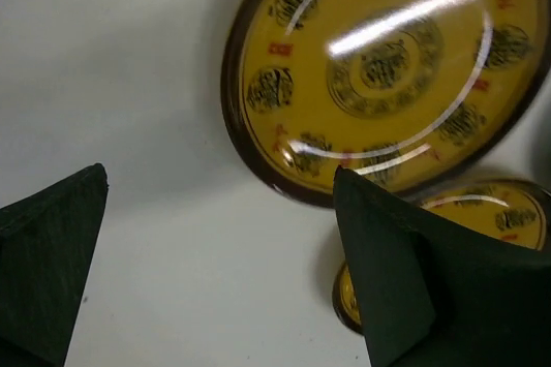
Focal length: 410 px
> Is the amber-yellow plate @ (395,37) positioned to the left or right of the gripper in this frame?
right
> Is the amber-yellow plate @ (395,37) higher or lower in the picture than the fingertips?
higher
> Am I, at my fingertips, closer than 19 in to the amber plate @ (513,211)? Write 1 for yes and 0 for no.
1
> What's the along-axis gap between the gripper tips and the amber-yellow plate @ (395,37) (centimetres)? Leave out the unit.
5.8
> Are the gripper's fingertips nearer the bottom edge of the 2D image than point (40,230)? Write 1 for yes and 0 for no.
0
